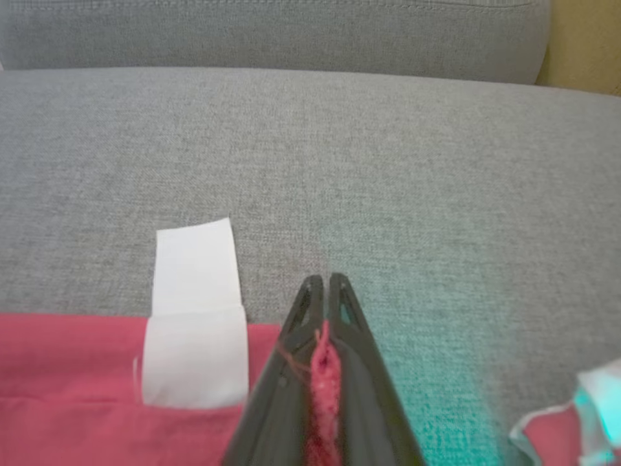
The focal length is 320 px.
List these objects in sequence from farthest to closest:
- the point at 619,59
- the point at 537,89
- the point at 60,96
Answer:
the point at 619,59 → the point at 537,89 → the point at 60,96

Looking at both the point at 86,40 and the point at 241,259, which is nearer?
the point at 241,259

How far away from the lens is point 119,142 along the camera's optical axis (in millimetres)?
138

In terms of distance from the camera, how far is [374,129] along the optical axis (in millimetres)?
149

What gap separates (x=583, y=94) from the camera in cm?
19.8

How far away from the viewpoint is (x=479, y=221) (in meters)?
0.121

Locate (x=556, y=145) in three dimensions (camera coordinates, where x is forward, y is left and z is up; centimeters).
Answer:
(15.2, -12.0, 4.3)

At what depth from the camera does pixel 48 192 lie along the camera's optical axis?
4.78 inches

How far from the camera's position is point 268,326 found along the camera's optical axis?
0.091 m

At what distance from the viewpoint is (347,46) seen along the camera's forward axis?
0.942 ft

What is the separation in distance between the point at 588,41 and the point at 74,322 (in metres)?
0.440

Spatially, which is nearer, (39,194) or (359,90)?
(39,194)

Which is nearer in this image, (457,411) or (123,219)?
(457,411)

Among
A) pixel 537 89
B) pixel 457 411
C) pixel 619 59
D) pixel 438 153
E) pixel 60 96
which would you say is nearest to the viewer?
pixel 457 411

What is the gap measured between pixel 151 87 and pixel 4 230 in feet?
0.320

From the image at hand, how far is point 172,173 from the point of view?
128mm

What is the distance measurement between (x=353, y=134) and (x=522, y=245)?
0.272 feet

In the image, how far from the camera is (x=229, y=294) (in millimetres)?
98

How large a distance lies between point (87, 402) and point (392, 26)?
1.066 ft

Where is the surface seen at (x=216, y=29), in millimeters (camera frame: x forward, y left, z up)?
(278, 78, 169)

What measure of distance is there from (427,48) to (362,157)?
0.220 m

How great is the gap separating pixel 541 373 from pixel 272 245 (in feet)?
0.310

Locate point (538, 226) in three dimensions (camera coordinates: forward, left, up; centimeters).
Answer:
(12.1, -9.0, 0.3)
